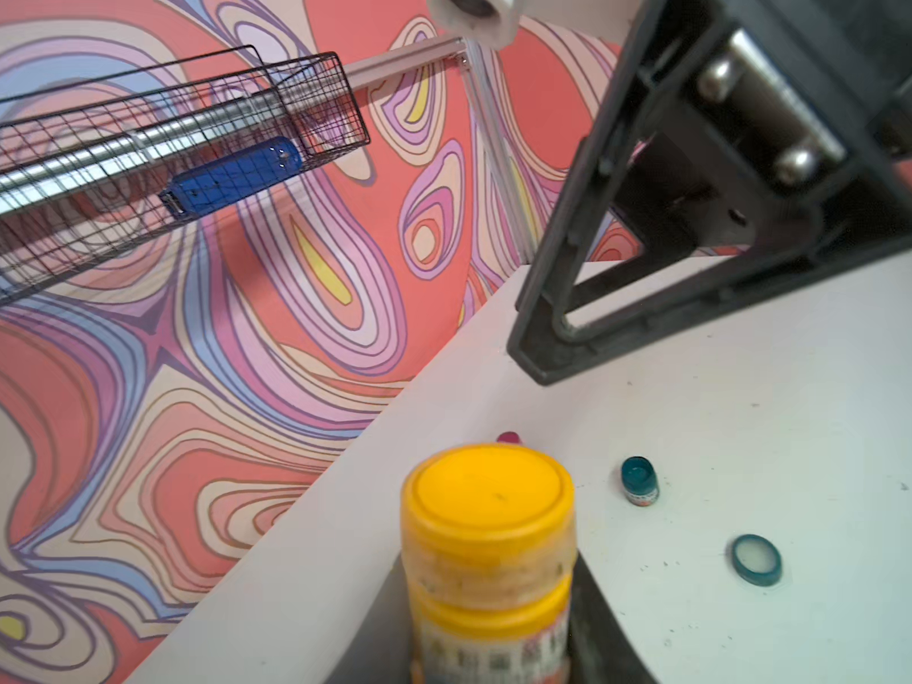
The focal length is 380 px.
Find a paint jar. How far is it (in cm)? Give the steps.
Position in the image: (487, 500)
Opposite edges: (404, 567), (574, 562)
Span in the image = √((574 - 404)² + (567 - 562)²) = 170 px
Actual span ≈ 2.9 cm
Distance = focal length · actual span / span in the image = 380 · 2.9 / 170 = 6.5 cm
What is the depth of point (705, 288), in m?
0.086
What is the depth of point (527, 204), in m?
0.892
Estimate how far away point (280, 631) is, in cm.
41.2
